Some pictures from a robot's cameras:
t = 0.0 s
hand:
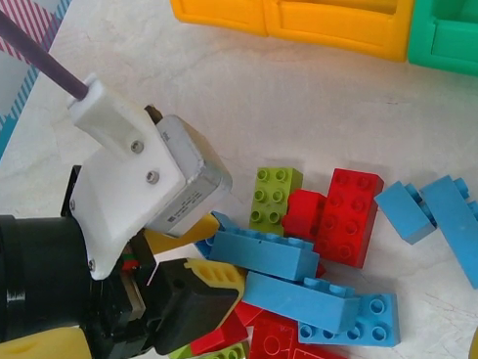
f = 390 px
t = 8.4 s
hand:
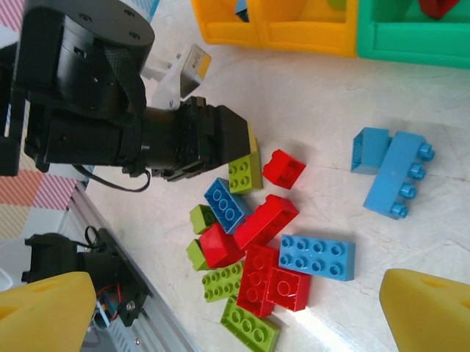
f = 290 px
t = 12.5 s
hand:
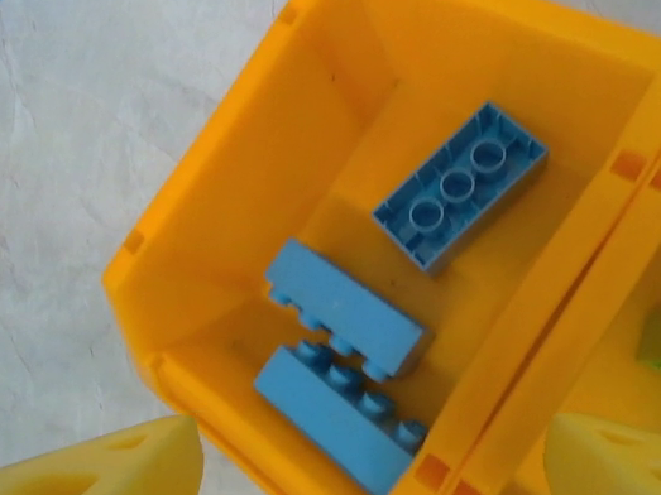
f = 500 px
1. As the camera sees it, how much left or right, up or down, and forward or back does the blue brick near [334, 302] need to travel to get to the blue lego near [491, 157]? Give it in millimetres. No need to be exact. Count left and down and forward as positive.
[-59, -54, +9]
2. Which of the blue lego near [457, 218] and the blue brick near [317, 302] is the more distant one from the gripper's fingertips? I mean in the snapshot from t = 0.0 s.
blue lego
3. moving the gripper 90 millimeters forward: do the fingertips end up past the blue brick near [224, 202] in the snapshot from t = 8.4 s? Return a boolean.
false
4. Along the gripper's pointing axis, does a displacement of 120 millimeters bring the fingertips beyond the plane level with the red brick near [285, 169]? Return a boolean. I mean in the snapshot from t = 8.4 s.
false
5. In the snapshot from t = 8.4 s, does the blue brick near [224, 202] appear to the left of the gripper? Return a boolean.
true
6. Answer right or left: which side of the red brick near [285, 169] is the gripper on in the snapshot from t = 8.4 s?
left
